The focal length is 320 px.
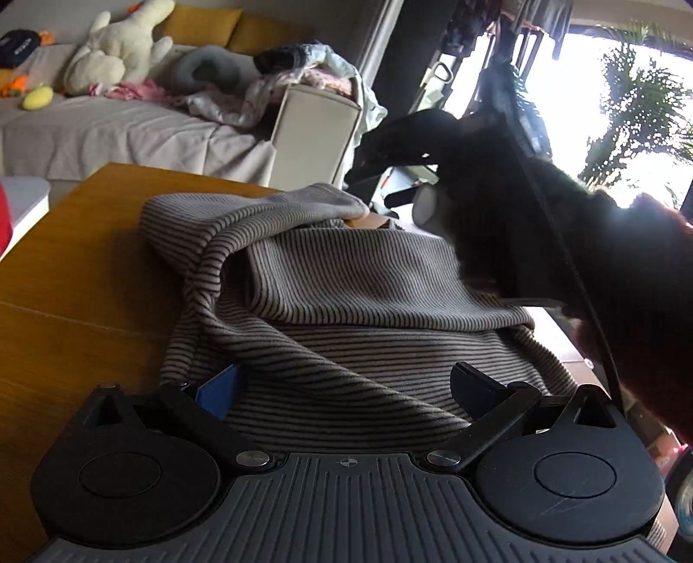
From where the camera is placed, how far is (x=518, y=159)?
0.162m

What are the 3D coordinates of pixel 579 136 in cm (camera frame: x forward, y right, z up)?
(179.3, 174.5, 112.9)

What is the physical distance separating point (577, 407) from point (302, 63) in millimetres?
1050

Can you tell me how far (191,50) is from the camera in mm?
1072

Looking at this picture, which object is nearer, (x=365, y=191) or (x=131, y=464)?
(x=131, y=464)

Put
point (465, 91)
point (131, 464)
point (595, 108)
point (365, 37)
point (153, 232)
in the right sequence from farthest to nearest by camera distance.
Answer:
point (465, 91), point (595, 108), point (365, 37), point (153, 232), point (131, 464)

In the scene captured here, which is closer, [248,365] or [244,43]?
[248,365]

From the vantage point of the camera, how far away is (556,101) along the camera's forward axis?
1968mm

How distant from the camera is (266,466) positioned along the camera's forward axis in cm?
6.0

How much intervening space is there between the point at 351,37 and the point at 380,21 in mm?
206

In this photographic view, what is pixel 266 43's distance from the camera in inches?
50.14

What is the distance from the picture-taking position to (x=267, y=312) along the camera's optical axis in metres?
0.174

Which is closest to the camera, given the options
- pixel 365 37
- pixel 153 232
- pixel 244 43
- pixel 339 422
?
pixel 339 422

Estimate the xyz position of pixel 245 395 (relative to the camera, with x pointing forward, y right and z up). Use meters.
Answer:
(0.133, -0.046, -0.049)

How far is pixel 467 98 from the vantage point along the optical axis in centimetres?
321.0

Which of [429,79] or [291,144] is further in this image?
[429,79]

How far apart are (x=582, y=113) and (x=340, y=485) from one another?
2.788m

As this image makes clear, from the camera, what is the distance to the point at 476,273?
7.70 inches

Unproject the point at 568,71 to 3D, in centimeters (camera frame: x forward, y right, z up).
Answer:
(173.6, 180.1, 175.2)

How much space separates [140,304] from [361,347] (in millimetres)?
139

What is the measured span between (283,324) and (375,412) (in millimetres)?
74

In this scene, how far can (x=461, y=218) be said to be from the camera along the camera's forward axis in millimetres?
194

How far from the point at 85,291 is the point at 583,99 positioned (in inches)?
113.01
